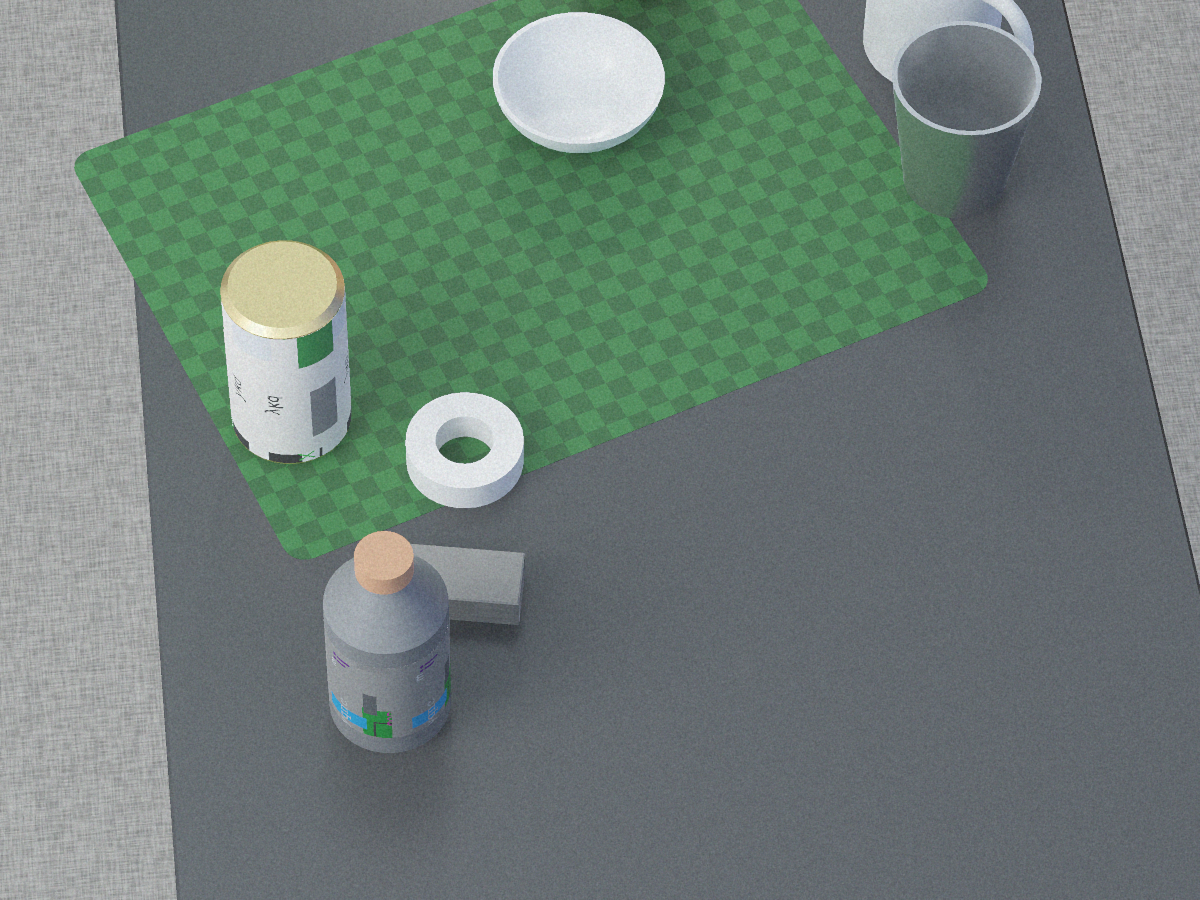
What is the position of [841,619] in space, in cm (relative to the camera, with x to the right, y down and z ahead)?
(13.0, 9.1, 241.1)

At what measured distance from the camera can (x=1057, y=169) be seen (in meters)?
2.59

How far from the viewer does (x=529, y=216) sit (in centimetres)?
256.8

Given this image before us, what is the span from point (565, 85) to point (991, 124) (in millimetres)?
250

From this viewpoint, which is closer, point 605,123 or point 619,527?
point 619,527

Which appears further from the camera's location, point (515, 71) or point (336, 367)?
point (515, 71)

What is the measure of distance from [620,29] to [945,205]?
219mm

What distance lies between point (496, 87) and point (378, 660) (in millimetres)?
437

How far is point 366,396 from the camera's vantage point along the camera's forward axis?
8.178 ft

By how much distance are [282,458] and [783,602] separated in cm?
28.6

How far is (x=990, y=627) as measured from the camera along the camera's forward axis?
94.84 inches

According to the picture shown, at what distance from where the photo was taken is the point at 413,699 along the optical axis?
2321 millimetres

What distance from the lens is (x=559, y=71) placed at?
262.5 cm

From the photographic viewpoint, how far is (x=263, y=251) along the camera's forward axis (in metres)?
2.40

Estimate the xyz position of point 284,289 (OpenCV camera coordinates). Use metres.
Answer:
(-0.167, -0.085, 2.381)

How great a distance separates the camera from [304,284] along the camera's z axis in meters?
2.38

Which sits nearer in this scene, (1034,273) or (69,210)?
(1034,273)
